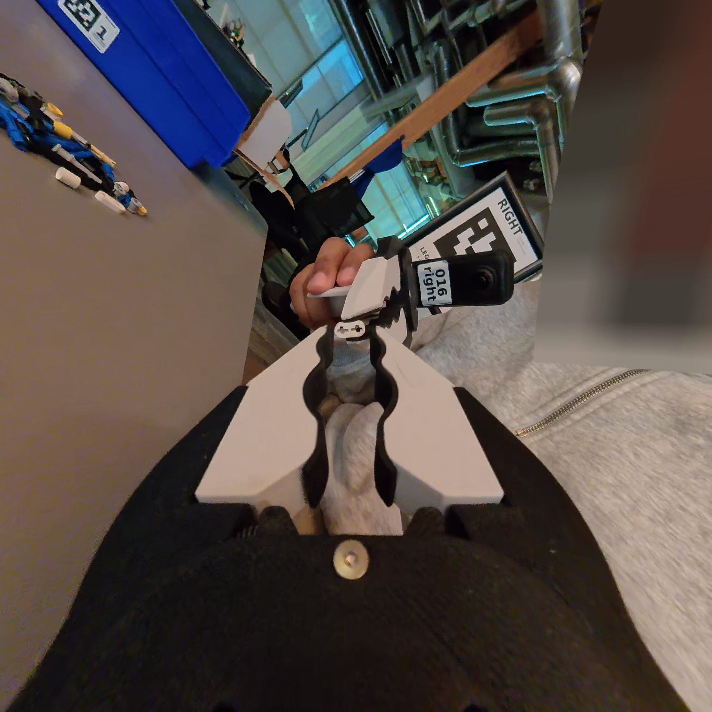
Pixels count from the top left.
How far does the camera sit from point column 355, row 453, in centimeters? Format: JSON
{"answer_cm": 23.8}
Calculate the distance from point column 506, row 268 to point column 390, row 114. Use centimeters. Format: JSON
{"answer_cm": 604.6}
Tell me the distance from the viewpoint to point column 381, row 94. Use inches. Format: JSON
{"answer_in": 186.6}
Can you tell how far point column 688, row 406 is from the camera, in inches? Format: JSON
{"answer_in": 7.7}
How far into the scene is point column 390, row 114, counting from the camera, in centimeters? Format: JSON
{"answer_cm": 486.5}
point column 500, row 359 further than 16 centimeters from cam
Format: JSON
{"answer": true}
